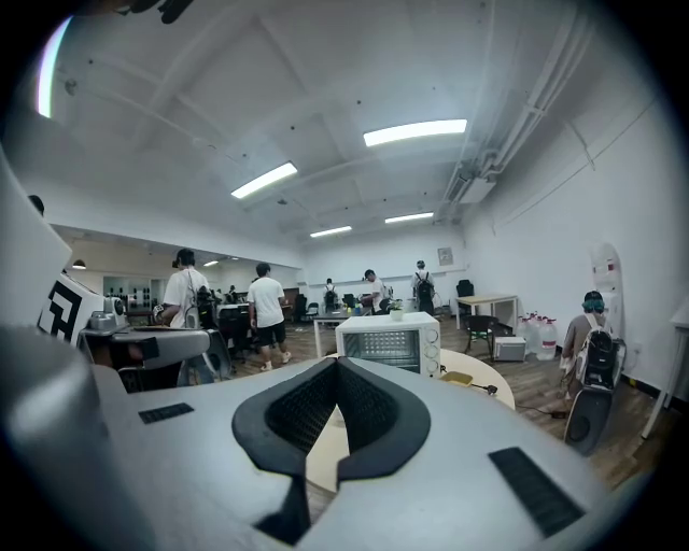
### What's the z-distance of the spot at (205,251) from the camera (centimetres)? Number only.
266.3

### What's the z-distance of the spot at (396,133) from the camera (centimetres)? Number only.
140.5

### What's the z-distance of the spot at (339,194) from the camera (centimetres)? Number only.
357.4

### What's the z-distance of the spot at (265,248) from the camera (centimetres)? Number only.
418.0

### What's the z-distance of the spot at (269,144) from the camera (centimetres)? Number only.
210.4

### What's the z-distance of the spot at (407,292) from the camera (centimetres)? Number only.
468.6

